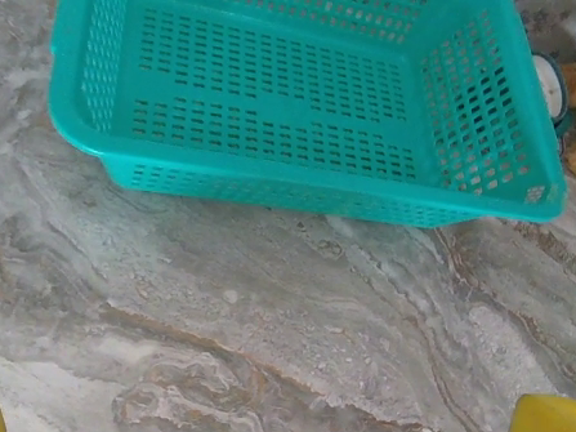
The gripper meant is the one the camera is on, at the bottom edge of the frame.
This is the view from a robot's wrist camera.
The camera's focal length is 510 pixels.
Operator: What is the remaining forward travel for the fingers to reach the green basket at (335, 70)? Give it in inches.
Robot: That'd be 17.0 inches.
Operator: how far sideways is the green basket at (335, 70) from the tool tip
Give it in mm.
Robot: Something like 76 millimetres to the right.
